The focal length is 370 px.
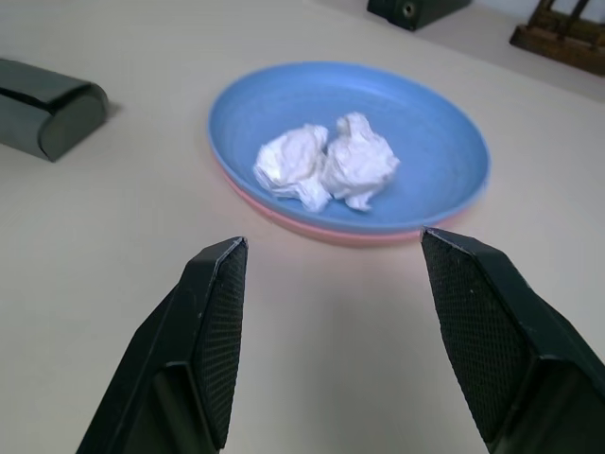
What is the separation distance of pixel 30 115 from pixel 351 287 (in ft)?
0.760

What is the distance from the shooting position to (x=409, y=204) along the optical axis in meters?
0.248

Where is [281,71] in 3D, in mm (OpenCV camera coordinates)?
(-15, -130, 315)

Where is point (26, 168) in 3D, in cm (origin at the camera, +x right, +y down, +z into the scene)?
(-18.6, -3.9, 25.2)

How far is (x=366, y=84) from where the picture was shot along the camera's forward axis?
1.085ft

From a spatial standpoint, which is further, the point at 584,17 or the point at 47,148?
the point at 584,17

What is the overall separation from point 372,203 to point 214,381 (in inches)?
7.77

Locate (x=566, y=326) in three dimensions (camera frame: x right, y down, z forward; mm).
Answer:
(44, 17, 61)

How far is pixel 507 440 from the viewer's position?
6.5 cm

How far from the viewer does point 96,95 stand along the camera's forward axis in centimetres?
27.4

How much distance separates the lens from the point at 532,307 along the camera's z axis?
0.063m

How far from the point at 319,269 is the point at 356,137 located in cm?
8.3

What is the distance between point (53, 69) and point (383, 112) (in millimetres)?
300

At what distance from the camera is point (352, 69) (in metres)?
0.325

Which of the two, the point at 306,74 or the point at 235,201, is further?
the point at 306,74

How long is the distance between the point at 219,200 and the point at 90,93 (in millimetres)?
131

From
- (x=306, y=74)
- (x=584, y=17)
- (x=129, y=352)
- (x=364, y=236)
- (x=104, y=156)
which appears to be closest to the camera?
(x=129, y=352)

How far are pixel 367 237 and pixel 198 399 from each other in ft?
0.553

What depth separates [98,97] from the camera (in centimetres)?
27.6

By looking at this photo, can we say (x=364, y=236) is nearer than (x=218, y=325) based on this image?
No

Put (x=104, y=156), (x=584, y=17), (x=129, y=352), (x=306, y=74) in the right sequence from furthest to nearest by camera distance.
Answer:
(x=584, y=17), (x=306, y=74), (x=104, y=156), (x=129, y=352)

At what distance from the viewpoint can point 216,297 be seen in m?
0.070

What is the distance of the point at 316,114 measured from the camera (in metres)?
0.317
